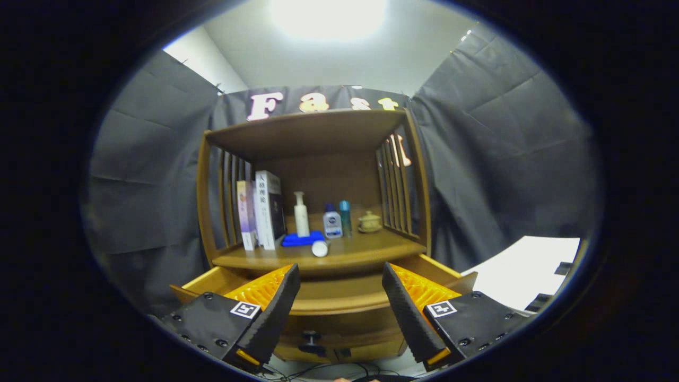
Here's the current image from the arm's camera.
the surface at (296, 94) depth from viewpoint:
136.5 cm
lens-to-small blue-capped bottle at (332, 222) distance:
61.0 cm
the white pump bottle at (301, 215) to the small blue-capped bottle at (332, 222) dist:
11.5 cm
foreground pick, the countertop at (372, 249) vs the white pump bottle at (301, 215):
the countertop
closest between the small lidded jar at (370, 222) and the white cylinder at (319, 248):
the white cylinder
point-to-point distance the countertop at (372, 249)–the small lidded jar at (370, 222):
21.0 cm
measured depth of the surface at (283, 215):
65.1 cm
